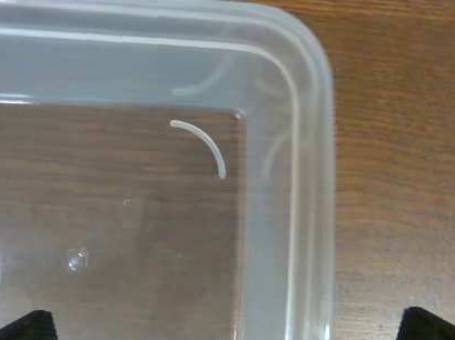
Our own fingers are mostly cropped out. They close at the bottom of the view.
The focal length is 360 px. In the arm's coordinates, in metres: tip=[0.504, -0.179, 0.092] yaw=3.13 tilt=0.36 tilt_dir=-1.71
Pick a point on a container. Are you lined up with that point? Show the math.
Container: pixel (104, 168)
Where the gripper would land: (219, 245)
Gap right in the image ≈ -0.060 m
Gap up in the image ≈ 0.041 m
Image right, in the arm's axes = (cos(yaw), sin(yaw)) = (cos(3.13), sin(3.13)) = (-1.000, 0.012)
Image up, in the arm's axes = (-sin(yaw), cos(yaw)) = (-0.012, -1.000)
Move = gap right × image right + gap up × image up = -0.060 × (-1.000, 0.012) + 0.041 × (-0.012, -1.000) = (0.060, -0.042) m
New position = tip + move = (0.504, -0.179) + (0.060, -0.042) = (0.564, -0.221) m
Distance to move = √(0.060² + (-0.042)²) = 0.073 m
Lined up (within 0.02 m)? 0.073 ≥ 0.02, so no
